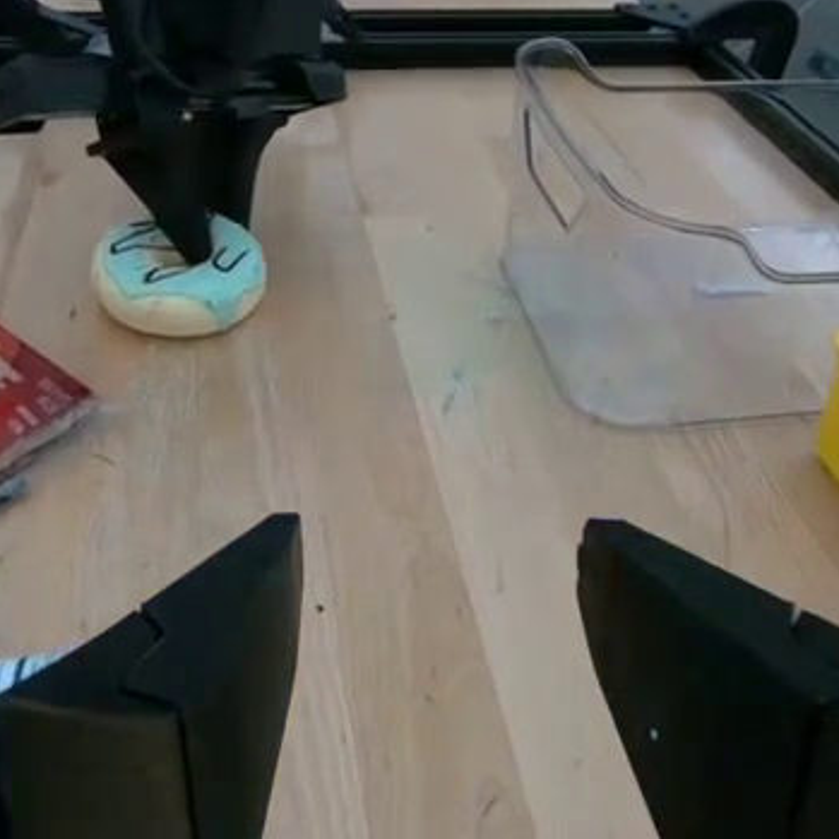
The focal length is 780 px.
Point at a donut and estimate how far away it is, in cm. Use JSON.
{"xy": [183, 272], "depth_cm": 35.8}
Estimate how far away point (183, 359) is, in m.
0.355
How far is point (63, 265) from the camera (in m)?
0.402
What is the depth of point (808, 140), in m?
0.515
